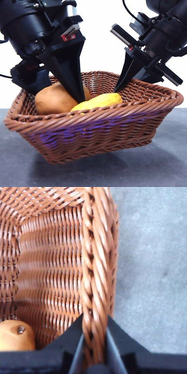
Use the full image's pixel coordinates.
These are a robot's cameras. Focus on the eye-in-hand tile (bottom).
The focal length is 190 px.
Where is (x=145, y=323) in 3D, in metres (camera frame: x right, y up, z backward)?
(0.058, -0.048, -0.209)

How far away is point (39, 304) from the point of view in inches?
7.83

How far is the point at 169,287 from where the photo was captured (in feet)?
0.666

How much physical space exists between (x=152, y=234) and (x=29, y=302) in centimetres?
16.1

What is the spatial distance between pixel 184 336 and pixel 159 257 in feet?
0.285

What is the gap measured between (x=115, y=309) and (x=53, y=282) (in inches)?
3.32

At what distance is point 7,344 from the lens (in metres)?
0.155

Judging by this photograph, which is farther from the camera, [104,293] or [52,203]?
[52,203]

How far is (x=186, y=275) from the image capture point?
196 mm

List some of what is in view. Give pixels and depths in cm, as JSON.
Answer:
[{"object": "grey table", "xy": [168, 263], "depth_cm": 20.7}]

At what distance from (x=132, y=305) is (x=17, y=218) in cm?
17.2

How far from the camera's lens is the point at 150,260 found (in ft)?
0.712

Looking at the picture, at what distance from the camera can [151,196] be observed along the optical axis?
0.229 meters

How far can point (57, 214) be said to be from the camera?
20.2 centimetres

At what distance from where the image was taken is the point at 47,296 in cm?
19.3

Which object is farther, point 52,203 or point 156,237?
point 156,237

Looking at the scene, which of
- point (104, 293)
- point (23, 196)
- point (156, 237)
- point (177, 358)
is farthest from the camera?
point (156, 237)

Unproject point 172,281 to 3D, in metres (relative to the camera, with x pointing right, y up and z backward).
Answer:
(0.085, -0.001, -0.202)
